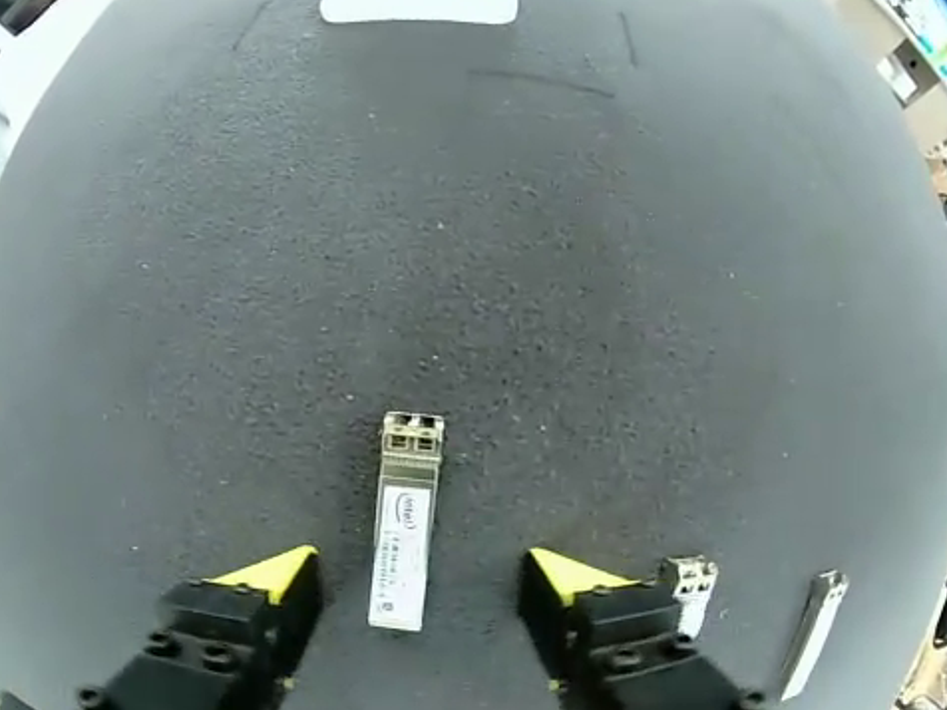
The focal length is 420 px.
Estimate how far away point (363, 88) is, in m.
0.12
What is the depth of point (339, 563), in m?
0.11
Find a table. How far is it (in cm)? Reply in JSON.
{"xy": [361, 207], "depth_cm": 11.2}
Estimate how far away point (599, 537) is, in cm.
10.3
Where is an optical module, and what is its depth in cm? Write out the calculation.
Location: (404, 545)
Endpoints: (376, 520), (432, 524)
Apparent span = √((432 − 376)² + (524 − 520)²) = 56 px
Actual span ≈ 1.4 cm
Depth = focal length × actual span / apparent span = 420 × 1.4 / 56 = 10.5 cm
